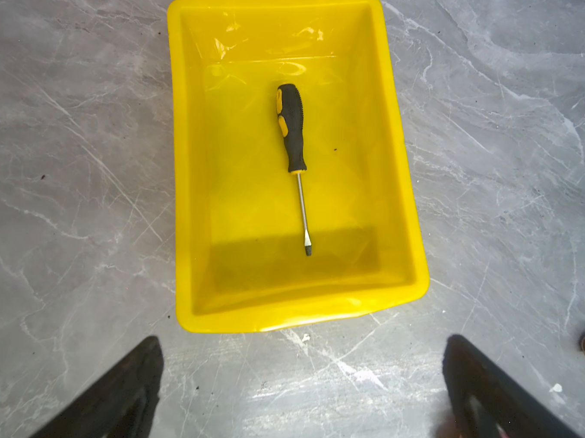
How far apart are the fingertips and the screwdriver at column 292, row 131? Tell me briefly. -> Roughly 21.4 centimetres.
